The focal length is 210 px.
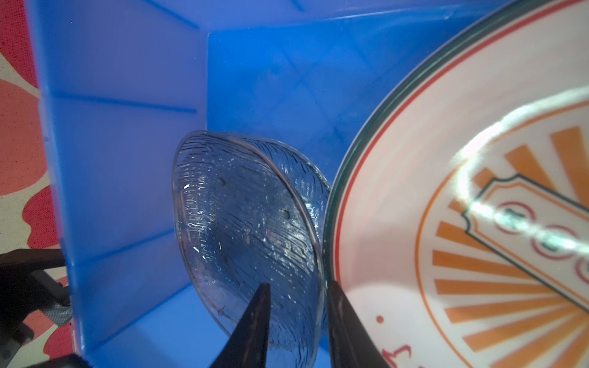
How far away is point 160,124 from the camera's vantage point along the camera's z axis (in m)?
0.157

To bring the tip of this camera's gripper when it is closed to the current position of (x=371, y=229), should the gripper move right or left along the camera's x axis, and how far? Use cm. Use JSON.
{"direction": "right", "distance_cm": 3.5}

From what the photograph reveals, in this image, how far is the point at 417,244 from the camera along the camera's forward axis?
9.1 centimetres

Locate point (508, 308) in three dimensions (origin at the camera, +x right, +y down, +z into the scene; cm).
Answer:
(8.0, 4.7, 7.8)

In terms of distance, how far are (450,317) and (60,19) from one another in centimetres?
23.1

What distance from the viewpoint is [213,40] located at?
168 mm

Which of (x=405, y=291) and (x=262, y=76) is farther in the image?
(x=262, y=76)

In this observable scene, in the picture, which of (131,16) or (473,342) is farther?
(131,16)

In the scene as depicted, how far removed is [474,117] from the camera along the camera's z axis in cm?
7.5

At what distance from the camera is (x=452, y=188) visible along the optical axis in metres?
0.082

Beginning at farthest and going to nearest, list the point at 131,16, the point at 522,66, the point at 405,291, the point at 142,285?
the point at 142,285 → the point at 131,16 → the point at 405,291 → the point at 522,66

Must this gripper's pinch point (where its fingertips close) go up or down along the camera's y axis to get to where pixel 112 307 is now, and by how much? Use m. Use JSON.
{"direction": "down", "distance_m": 0.041}

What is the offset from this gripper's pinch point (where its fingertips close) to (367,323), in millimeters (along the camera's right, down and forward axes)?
(33, 13, 1)

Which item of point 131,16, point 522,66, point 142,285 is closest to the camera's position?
point 522,66

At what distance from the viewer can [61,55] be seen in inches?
4.33

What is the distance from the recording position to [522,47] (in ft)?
0.218

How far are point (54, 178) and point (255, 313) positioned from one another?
5.54 inches

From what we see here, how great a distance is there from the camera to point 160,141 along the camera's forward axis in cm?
16.0

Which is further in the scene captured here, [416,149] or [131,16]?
[131,16]

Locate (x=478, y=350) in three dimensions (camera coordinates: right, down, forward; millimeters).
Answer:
(73, 66, 83)

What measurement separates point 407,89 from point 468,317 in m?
0.091

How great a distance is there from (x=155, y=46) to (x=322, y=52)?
11.7 cm

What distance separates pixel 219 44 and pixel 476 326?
8.79 inches

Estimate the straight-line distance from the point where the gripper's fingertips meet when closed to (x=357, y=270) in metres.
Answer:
0.031

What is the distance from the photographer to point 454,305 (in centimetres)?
8.7

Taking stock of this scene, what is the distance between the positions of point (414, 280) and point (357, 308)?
0.093ft

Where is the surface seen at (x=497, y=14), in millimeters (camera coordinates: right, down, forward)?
(66, -50, 68)
